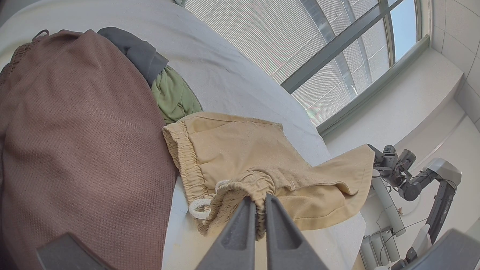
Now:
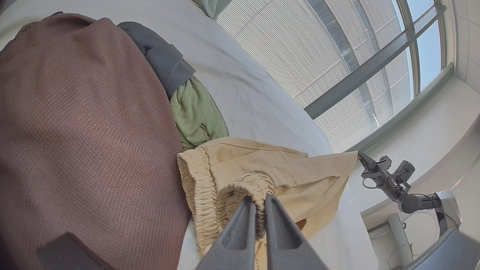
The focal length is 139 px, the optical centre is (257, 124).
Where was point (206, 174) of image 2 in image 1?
[185, 139]
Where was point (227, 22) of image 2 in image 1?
[196, 4]
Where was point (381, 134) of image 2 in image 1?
[358, 103]
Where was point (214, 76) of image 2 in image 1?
[185, 62]
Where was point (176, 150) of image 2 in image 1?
[161, 125]
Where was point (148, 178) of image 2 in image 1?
[143, 145]
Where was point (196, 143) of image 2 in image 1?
[175, 119]
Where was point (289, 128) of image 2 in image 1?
[262, 102]
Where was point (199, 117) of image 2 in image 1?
[176, 98]
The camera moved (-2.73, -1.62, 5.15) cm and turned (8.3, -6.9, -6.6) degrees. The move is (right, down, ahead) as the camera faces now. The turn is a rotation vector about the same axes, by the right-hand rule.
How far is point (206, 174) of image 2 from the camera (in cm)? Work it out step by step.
Match in image 1: (185, 139)
Lens distortion: too large to triangulate
Estimated depth ≈ 14.0 cm
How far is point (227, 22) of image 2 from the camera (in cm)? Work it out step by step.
Match in image 1: (196, 4)
Lens distortion: too large to triangulate
Estimated depth ≈ 90.7 cm
